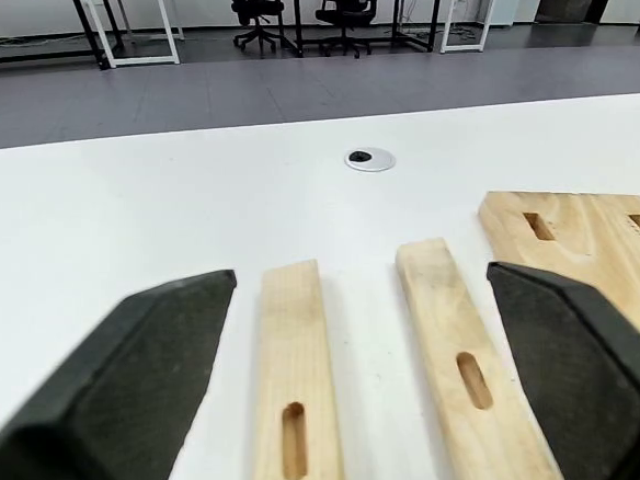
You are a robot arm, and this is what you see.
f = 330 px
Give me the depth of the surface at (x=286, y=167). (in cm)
40.3
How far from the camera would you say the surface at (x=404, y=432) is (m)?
0.162
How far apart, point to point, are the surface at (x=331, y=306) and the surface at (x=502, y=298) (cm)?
15.7
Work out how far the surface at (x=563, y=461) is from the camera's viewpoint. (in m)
0.059
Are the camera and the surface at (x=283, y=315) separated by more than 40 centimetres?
no
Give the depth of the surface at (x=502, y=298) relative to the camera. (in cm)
8.6
